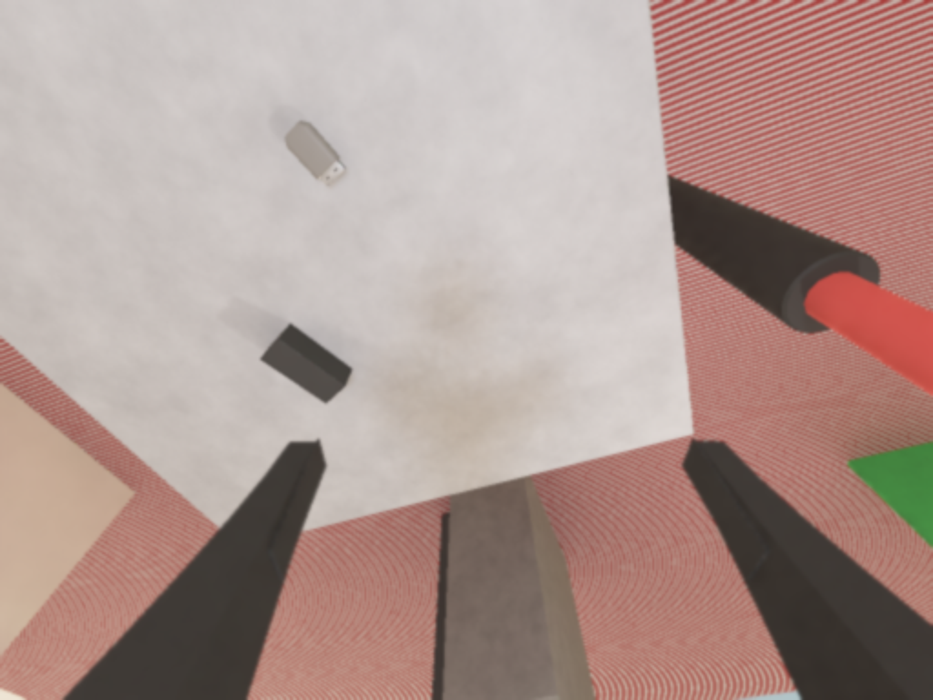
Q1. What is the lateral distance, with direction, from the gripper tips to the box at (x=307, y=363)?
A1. 7.1 in left.

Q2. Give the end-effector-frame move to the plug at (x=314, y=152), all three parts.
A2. 5.5 in left / 1.7 in up / 11.7 in forward.

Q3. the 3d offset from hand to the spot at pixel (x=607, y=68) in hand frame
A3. 4.0 in right / 4.1 in up / 12.3 in forward.

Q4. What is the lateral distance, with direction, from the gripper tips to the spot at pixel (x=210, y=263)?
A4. 10.5 in left.

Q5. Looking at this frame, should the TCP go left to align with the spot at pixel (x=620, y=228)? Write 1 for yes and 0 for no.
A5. 0

